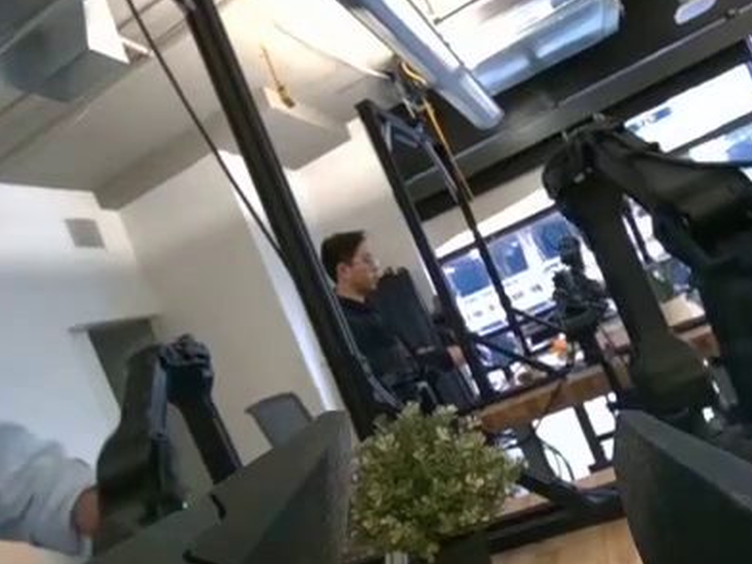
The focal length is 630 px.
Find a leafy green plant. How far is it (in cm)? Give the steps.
Position in the image: (432, 476)
Endpoints: (361, 544), (476, 429)
Apparent size = √((476 − 361)² + (544 − 429)²) = 163 px
Real size ≈ 16.7 cm
Depth = focal length × real size ÷ apparent size = 630 × 16.7 ÷ 163 = 64.5 cm
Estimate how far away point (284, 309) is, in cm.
396.6
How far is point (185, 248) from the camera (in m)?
4.183
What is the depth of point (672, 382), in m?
0.651
